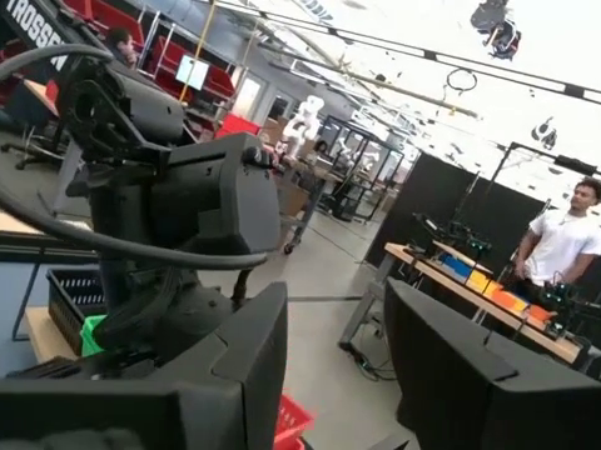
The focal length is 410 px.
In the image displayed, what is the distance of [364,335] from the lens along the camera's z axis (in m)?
2.95

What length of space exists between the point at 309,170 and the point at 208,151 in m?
3.42

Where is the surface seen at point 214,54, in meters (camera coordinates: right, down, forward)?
(-0.999, -1.990, 4.707)

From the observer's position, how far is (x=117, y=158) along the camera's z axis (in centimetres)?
25.9

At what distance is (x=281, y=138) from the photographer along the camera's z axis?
349.7cm

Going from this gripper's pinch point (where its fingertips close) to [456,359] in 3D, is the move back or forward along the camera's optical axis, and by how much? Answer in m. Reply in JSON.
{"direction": "back", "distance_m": 0.042}

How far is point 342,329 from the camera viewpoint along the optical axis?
2.97m

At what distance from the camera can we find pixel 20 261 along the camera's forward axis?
2.045 feet

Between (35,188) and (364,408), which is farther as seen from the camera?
(35,188)

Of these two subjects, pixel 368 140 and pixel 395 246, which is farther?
pixel 368 140

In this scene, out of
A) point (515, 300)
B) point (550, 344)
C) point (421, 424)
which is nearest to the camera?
point (421, 424)

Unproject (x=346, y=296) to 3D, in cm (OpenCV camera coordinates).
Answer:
(40.8, 64.5, 363.8)

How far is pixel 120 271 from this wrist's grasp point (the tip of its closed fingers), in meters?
0.20

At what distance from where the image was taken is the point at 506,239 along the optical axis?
3624 millimetres

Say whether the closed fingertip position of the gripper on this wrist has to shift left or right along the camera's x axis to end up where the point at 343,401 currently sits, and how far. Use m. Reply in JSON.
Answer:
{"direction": "right", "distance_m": 0.220}

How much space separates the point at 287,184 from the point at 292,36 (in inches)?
89.65

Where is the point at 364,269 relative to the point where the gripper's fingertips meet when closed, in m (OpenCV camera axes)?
(0.757, 0.509, 4.729)

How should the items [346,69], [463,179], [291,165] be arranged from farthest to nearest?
1. [346,69]
2. [463,179]
3. [291,165]

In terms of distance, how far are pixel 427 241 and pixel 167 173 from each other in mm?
2690

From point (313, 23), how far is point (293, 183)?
217.4 cm

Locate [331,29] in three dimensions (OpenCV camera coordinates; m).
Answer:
(0.355, -2.271, 4.701)

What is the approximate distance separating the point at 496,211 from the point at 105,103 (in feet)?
13.06

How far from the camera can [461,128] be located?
15.784ft

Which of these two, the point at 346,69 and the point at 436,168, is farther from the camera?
the point at 346,69

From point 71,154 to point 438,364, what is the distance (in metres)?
2.85

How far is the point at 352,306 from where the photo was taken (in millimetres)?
3506

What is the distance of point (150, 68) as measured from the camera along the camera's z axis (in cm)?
419.5
